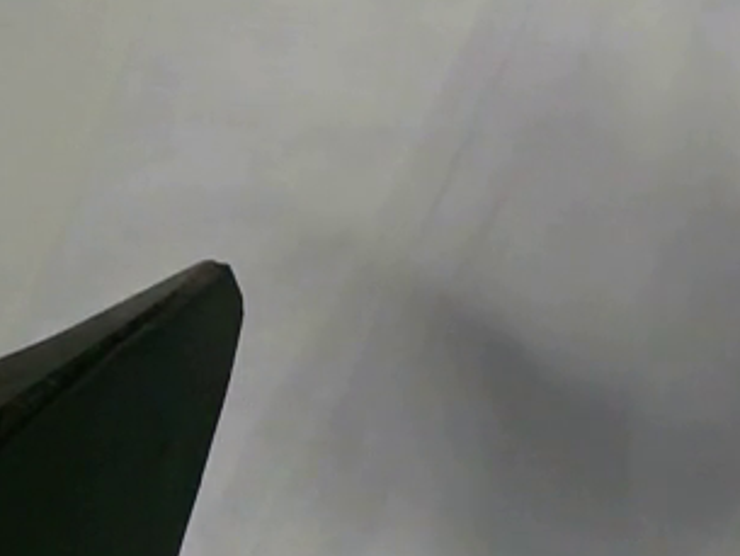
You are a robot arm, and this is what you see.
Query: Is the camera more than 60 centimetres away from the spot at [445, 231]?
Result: no
